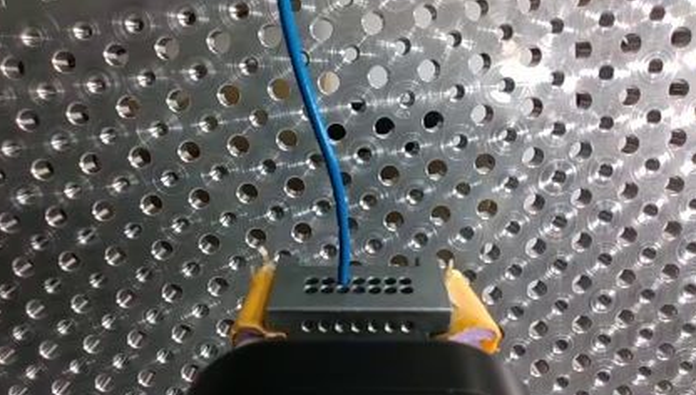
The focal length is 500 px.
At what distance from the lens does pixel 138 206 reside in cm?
21.2

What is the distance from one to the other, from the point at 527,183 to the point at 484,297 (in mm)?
55

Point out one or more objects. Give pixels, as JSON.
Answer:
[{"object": "blue cable", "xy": [323, 141]}, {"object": "connector", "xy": [358, 292]}]

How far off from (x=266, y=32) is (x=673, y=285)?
0.21 metres

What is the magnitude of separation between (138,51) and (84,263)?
3.65 inches

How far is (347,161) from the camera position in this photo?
0.688 feet

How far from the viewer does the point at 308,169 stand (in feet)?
0.69

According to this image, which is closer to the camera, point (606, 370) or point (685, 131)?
point (685, 131)

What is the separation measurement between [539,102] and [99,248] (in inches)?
7.64

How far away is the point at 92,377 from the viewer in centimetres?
23.0

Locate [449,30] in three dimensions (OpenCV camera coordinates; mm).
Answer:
(39, -65, 198)

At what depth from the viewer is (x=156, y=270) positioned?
8.61 inches

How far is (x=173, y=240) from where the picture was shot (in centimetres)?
21.6

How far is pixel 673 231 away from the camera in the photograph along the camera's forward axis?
0.22 m

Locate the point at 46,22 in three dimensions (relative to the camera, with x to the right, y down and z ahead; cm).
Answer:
(-11.4, -6.6, 19.4)

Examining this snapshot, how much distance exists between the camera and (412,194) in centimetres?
21.7

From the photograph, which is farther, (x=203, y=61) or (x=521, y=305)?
(x=521, y=305)
